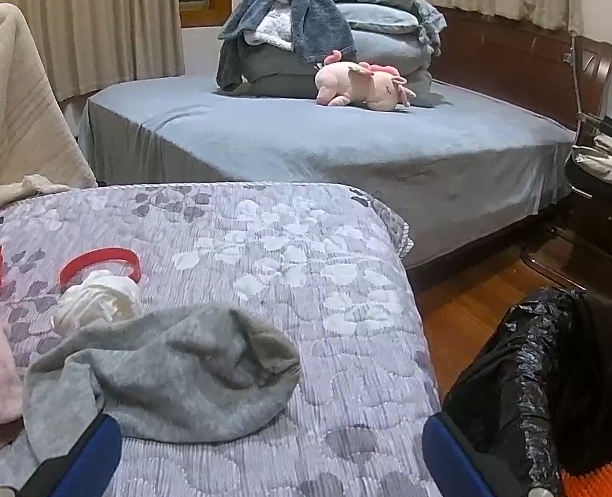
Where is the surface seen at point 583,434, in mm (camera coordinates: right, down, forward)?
(239, 140, 232)

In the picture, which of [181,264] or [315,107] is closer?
[181,264]

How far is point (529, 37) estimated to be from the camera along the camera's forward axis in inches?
68.96

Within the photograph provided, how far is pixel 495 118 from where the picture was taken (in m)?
1.387

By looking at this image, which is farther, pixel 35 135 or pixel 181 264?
pixel 35 135

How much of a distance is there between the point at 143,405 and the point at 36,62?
56.4cm

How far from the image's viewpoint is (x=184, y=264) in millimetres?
292

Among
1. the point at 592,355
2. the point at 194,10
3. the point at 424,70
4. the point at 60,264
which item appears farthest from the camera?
the point at 194,10

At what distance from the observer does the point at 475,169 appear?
99.7 cm

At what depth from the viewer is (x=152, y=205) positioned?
0.379 meters

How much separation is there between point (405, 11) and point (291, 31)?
1.397 ft

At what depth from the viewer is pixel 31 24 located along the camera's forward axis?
1572mm

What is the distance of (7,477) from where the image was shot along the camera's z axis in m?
0.124

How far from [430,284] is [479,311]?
17.4cm

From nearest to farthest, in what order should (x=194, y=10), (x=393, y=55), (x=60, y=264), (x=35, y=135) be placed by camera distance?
1. (x=60, y=264)
2. (x=35, y=135)
3. (x=393, y=55)
4. (x=194, y=10)

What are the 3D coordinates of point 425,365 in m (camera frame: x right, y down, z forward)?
(0.072, 0.067, 0.214)

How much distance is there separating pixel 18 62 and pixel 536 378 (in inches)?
26.09

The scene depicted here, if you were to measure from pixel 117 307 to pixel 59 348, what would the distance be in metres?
0.041

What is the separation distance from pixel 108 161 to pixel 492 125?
5.107ft

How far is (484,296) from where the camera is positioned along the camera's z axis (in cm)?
112.3

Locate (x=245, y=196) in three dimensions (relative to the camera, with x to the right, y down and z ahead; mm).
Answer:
(-62, -54, 397)

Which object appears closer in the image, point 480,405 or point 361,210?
point 480,405

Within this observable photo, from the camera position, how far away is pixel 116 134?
1312 mm
